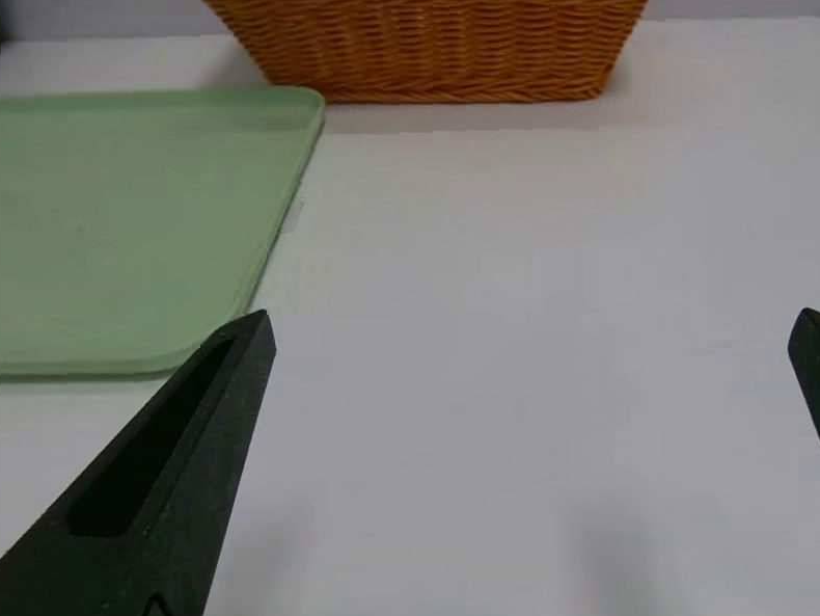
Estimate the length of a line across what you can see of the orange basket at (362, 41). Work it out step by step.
True size ≈ 23.5 cm
Opposite edges: (242, 42), (623, 42)
Size in pixels = 623 - 242 = 381 px
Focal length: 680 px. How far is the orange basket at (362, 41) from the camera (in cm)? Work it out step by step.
Distance from the camera = focal length * true size / size in pixels = 680 * 23.5 / 381 = 41.9 cm
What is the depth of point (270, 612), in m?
0.194
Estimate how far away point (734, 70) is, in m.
0.478
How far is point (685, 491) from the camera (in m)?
0.219
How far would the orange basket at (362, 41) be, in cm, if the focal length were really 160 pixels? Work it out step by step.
Distance from the camera = focal length * true size / size in pixels = 160 * 23.5 / 381 = 9.9 cm
